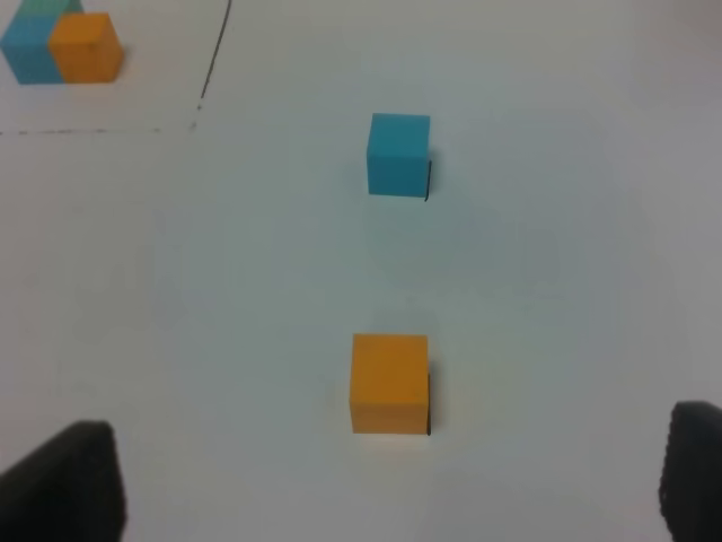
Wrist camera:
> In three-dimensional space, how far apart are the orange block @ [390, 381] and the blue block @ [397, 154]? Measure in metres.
0.172m
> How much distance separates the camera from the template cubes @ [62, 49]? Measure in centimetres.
55.5cm
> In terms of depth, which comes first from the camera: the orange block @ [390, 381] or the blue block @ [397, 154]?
the orange block
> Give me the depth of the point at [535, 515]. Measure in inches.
13.8in
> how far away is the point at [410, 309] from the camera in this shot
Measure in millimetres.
432mm
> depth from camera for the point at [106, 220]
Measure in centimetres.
48.4cm
